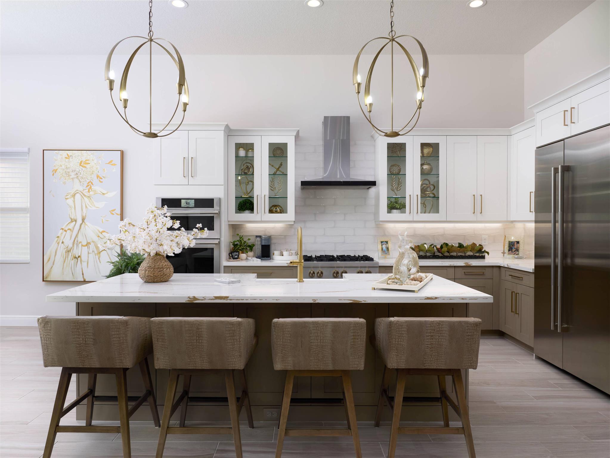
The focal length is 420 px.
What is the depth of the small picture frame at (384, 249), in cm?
545.0
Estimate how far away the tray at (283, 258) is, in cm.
541.6
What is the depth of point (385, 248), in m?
5.435
